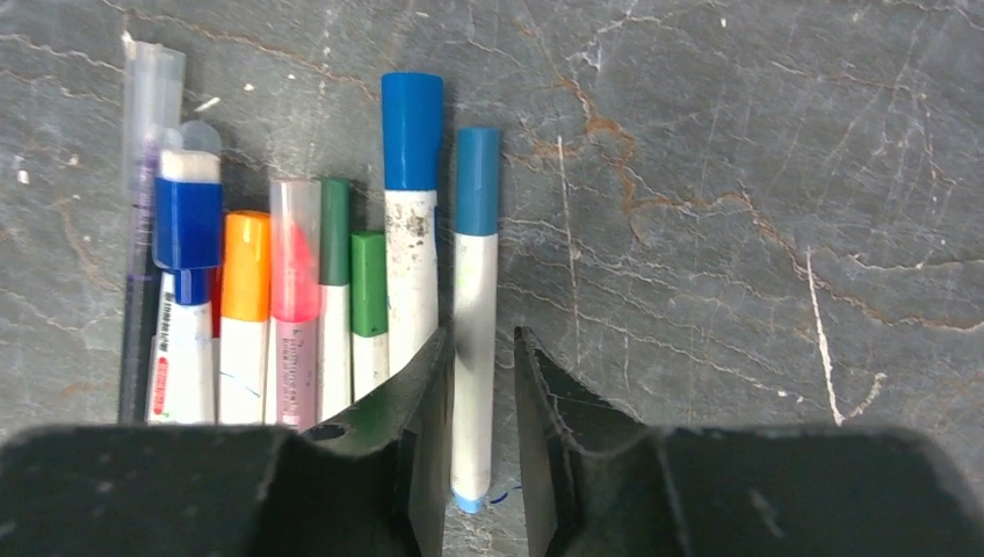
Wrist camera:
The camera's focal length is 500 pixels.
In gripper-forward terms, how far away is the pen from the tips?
about 0.7 centimeters
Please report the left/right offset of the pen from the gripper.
left 0.3 centimeters
